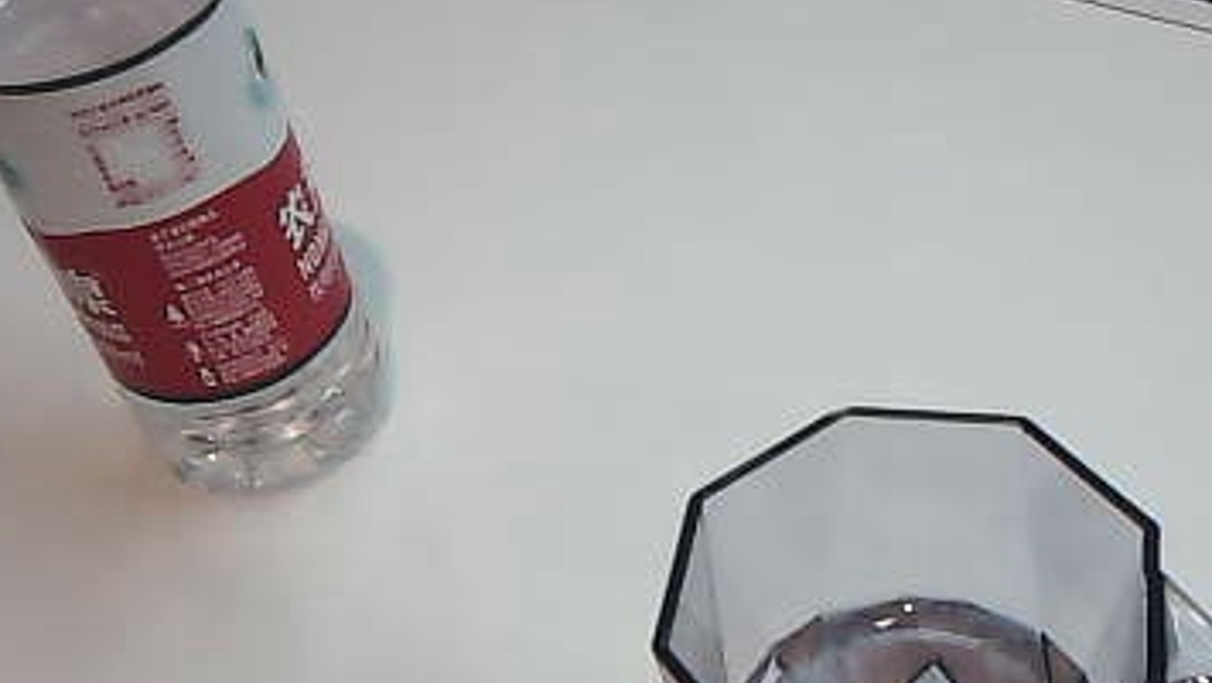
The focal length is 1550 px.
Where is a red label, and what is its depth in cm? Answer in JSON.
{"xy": [206, 302], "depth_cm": 35.7}
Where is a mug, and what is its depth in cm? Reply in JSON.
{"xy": [926, 650], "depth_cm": 30.4}
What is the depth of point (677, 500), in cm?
39.2
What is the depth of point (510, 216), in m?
0.473
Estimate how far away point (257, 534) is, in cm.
39.7
